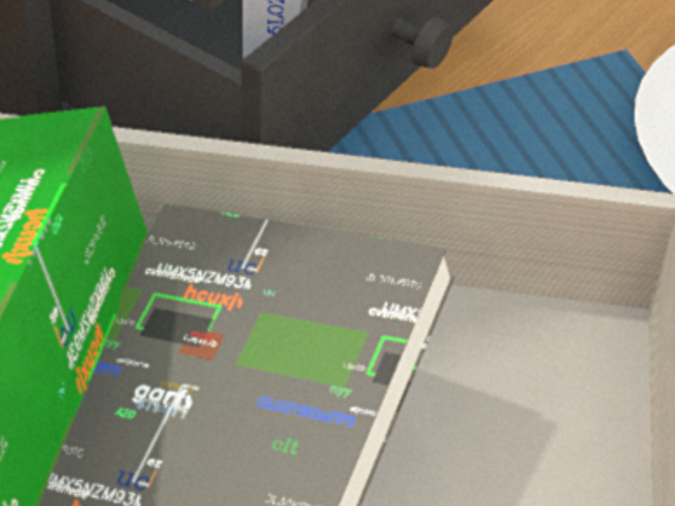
The camera depth at the book at x=222, y=434 is 0.625 meters.
Between the point at x=505, y=26 and the point at x=131, y=253, the one closer to the camera is the point at x=131, y=253.
Of the point at x=271, y=210 and the point at x=103, y=269, the one nearer the lens is the point at x=103, y=269.
In this image, the depth of the point at x=519, y=191 is roughly 0.717 meters.
Measured from the camera, the point at x=523, y=226 is 0.733 meters away.
Judging by eye, the point at x=129, y=349 is 0.665 meters from the camera.
A straight line from the book at x=222, y=434 to the point at x=271, y=210 would be 0.155 meters long.
